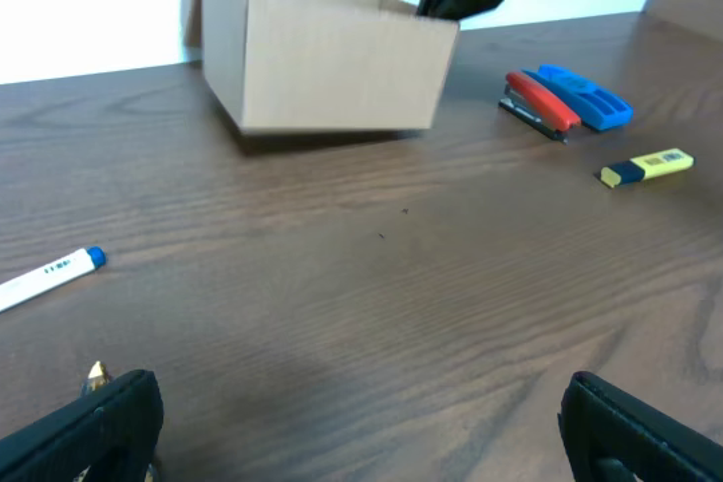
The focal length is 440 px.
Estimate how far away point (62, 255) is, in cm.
30.4
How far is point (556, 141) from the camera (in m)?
0.468
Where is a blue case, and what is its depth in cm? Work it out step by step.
Position in the image: (600, 107)
Edge pixels: (530, 71), (625, 123)
Size in pixels = √((625 - 530)² + (123 - 71)²) = 108 px
True size ≈ 12.6 cm
Depth = focal length × true size / size in pixels = 440 × 12.6 / 108 = 51.3 cm
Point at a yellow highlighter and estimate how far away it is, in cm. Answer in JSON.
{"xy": [663, 162], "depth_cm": 42.1}
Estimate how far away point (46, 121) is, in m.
0.429
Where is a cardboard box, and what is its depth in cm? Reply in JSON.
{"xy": [320, 66], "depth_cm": 34.5}
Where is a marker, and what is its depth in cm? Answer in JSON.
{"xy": [26, 287], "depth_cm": 27.0}
